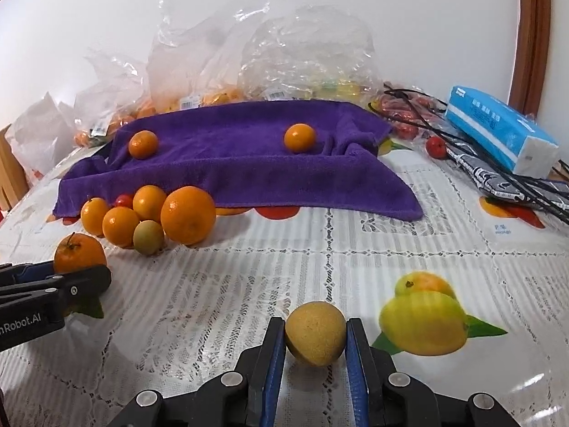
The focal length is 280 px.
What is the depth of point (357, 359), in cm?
8.8
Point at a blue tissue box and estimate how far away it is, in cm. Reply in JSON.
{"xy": [521, 147], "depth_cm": 23.4}
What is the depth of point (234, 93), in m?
0.408
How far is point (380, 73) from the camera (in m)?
0.466
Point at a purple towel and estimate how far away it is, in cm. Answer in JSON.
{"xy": [237, 157], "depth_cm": 20.7}
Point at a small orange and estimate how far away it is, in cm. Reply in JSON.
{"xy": [189, 210], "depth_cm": 17.2}
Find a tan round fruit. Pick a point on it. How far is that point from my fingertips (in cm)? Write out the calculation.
Where the fingertips would meet: pixel (318, 332), depth ~ 12.9 cm
Tan round fruit: pixel (316, 326), depth ~ 10.7 cm
Ahead = object depth - fingertip depth = 10.7 - 12.9 = -2.2 cm
Right of the fingertips ~ -0.1 cm
Down from the fingertips ~ -0.9 cm
Distance = sqrt(ahead**2 + right**2 + down**2) = sqrt((-2.2)**2 + (-0.1)**2 + (-0.9)**2) = 2.4 cm
